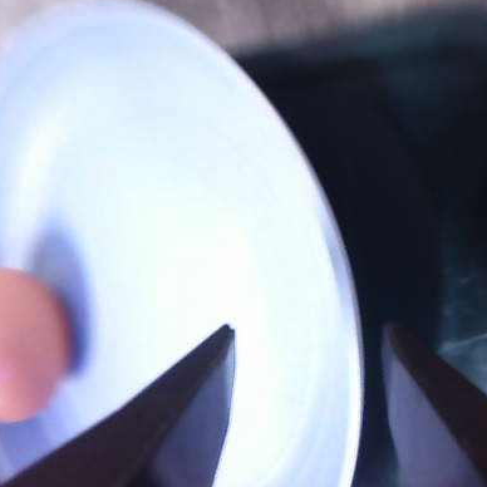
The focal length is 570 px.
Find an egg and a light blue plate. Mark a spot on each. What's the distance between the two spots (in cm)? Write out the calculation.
Egg: pixel (3, 338), depth: about 20.8 cm
Light blue plate: pixel (128, 172), depth: about 19.3 cm
Offset in the image plane: about 7.8 cm
Depth offset = 20.8 - 19.3 = 1.5 cm
Distance = sqrt(offset in the image plane^2 + depth offset^2) = sqrt(7.8^2 + 1.5^2) = 7.9 cm
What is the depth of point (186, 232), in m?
0.182
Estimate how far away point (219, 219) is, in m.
0.173
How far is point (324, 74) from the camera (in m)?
0.158
